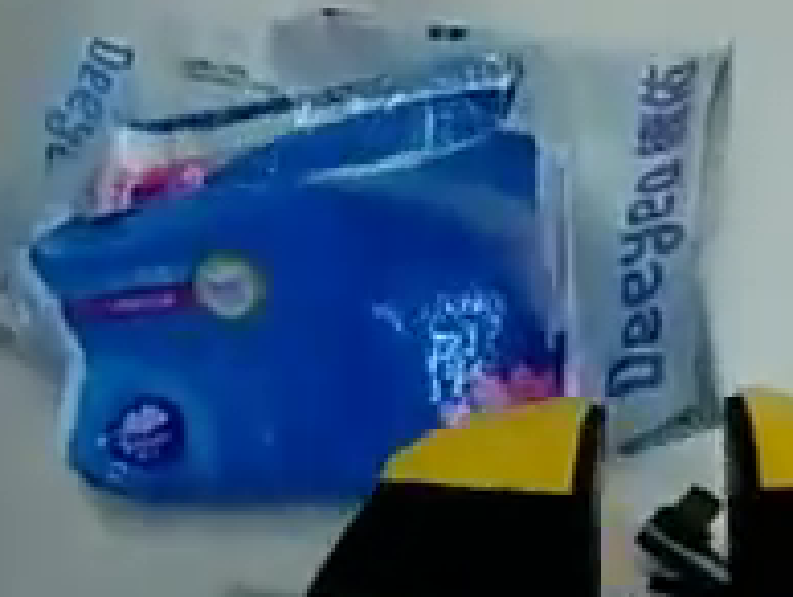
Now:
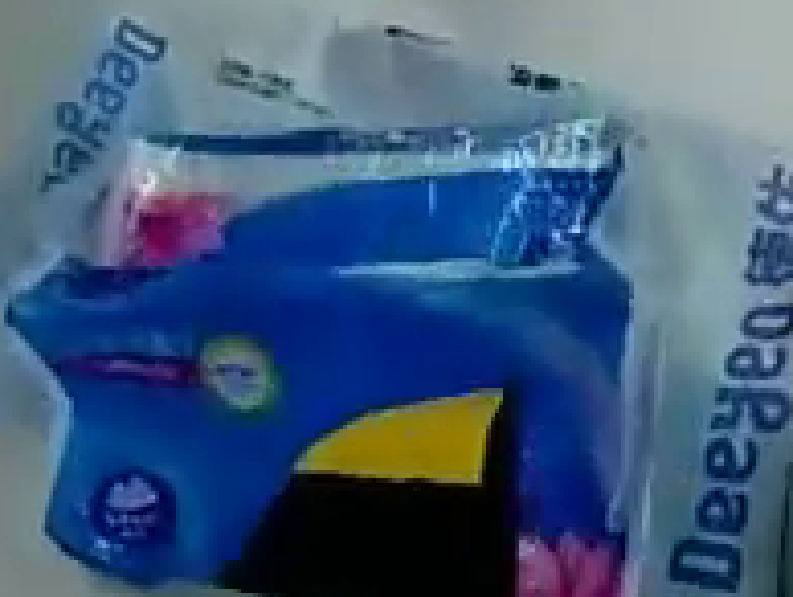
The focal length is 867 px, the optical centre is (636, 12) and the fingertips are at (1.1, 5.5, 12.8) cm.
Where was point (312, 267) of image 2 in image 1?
[284, 181]
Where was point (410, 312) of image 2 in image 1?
[369, 206]
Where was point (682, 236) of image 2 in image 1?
[580, 127]
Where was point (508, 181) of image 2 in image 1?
[434, 104]
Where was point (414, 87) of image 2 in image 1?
[349, 52]
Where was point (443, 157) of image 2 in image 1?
[378, 98]
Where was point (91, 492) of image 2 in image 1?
[107, 424]
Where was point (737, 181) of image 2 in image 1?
[621, 82]
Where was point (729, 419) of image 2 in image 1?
[635, 254]
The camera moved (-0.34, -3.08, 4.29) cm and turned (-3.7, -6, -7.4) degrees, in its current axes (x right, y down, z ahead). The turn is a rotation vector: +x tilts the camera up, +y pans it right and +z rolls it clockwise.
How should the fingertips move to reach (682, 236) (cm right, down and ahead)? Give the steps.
Same point in image 1: (580, 127)
Lens distortion: small
Without the rotation = (580, 127) rotated by (3.7, 6, 7.4) degrees = (660, 68)
Parallax in y = 68 - 236 = -168 px
Pixels from centre = 68 - 12 = 56 px
Depth = (focal length × move down - pixels from centre × move ahead) / parallax = (867 × (-3.08) - 56 × 4.29) / (-168) = (-2670.36 - 240.24) / (-168) = -2910.6 / (-168) = 17.3 cm
Right of the camera = (x - centre x) × depth / focal length = (682 - 636) × 17.3 / 867 = 0.9 cm
Down from the camera = (y - centre y) × depth / focal length = (236 - 12) × 17.3 / 867 = 4.5 cm
Offset = (right, down, depth) - fingertips = (0.9, 4.5, 17.3) - (1.1, 5.5, 12.8) = (-0.2, -1.0, 4.5) cm
Between the fingers? no
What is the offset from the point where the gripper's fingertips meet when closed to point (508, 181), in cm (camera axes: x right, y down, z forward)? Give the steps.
Same point in image 1: (434, 104)
Lens distortion: small
Without the rotation = (434, 104) rotated by (3.7, 6, 7.4) degrees = (522, 26)
Parallax in y = 26 - 181 = -155 px
Pixels from centre = 26 - 12 = 14 px
Depth = (focal length × move down - pixels from centre × move ahead) / parallax = (867 × (-3.08) - 14 × 4.29) / (-155) = (-2670.36 - 60.06) / (-155) = -2730.42 / (-155) = 17.6 cm
Right of the camera = (x - centre x) × depth / focal length = (508 - 636) × 17.6 / 867 = -2.6 cm
Down from the camera = (y - centre y) × depth / focal length = (181 - 12) × 17.6 / 867 = 3.4 cm
Offset = (right, down, depth) - fingertips = (-2.6, 3.4, 17.6) - (1.1, 5.5, 12.8) = (-3.7, -2.1, 4.8) cm
Between the fingers? no
